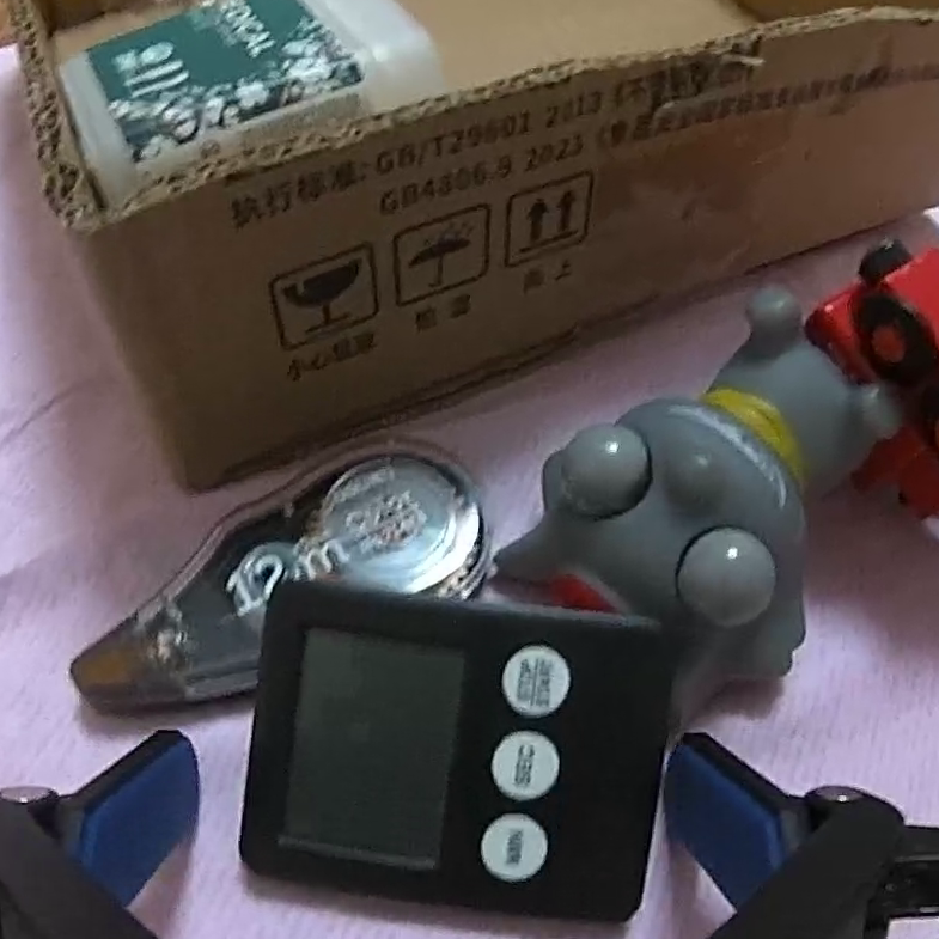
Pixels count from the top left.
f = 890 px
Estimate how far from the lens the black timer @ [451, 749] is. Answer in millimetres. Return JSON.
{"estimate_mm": 143}
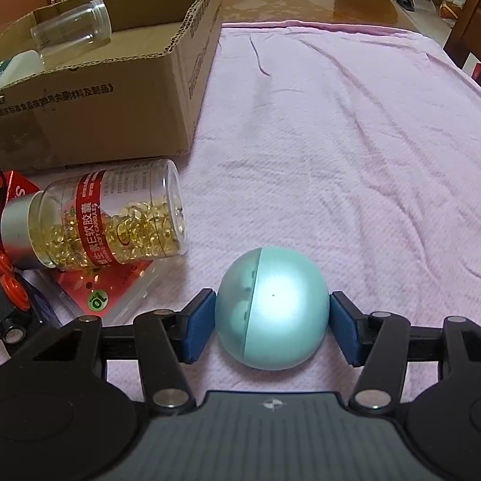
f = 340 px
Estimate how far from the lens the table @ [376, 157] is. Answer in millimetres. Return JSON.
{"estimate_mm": 223}
